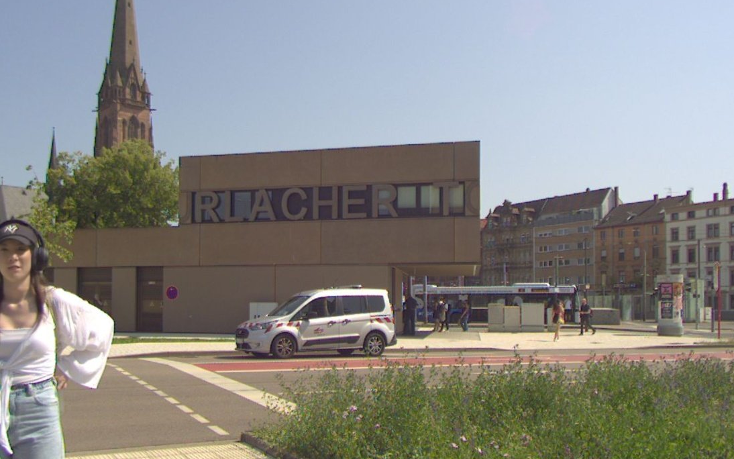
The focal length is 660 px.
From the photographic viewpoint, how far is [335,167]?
27767mm

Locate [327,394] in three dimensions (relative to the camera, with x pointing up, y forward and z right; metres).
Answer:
(-1.45, 5.94, -0.37)

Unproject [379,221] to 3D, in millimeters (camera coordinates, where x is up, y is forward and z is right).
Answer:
(297, 27269, 466)

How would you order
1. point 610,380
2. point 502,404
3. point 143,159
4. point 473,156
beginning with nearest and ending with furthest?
point 502,404 → point 610,380 → point 473,156 → point 143,159

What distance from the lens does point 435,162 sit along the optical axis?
27.2 meters

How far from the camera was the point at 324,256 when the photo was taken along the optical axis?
27.5 metres

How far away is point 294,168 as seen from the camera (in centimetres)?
2802

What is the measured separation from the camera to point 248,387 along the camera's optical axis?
32.7ft

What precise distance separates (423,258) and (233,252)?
805cm

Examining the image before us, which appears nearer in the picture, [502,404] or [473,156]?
[502,404]

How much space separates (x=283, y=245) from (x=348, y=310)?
10.7 meters

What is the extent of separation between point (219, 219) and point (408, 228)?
8174 mm

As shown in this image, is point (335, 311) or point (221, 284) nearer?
point (335, 311)

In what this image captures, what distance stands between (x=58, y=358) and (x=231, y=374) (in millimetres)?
9370

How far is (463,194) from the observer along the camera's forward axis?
2690cm

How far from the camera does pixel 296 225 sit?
27715mm

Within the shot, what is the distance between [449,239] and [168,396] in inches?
745

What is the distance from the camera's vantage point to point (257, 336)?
53.1 feet

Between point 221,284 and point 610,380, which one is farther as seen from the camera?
point 221,284

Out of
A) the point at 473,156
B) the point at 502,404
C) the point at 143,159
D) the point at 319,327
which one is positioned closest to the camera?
the point at 502,404

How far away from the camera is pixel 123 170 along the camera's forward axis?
241ft

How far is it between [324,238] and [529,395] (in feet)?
69.4

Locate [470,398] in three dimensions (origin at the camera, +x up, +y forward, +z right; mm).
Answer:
(-1679, 6858, 1068)
